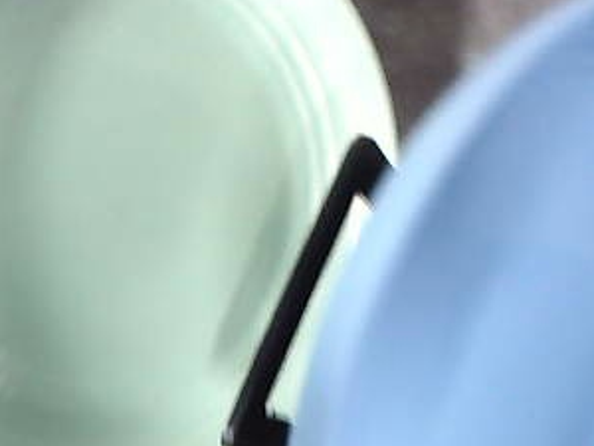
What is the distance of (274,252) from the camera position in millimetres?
328

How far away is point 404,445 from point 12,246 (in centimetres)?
13.8

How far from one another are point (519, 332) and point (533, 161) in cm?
4.7

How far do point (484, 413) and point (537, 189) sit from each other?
0.059 meters

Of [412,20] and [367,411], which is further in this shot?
[412,20]

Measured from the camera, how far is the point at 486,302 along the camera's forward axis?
0.723ft

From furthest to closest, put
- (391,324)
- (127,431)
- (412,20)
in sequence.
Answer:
1. (412,20)
2. (127,431)
3. (391,324)

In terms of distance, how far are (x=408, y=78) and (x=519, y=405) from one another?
160 mm

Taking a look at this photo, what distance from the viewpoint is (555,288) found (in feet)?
0.779

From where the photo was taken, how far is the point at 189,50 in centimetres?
29.6

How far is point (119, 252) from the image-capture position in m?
0.292

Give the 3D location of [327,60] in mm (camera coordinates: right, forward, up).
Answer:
(10, 302, 53)

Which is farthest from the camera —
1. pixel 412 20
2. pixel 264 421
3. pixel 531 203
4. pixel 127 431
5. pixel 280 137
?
pixel 412 20

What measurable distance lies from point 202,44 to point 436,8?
0.358ft

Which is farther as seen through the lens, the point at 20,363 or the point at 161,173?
the point at 161,173

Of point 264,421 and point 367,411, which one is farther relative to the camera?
point 264,421

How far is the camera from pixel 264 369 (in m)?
0.263

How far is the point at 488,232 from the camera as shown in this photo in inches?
8.32

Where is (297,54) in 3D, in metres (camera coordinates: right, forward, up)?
(0.000, 0.305, 0.056)

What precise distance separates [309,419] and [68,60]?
6.32 inches

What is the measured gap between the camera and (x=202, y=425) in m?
0.299

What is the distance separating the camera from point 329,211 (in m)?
0.270

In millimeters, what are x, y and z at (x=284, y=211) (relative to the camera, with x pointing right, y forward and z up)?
(-5, 326, 4)
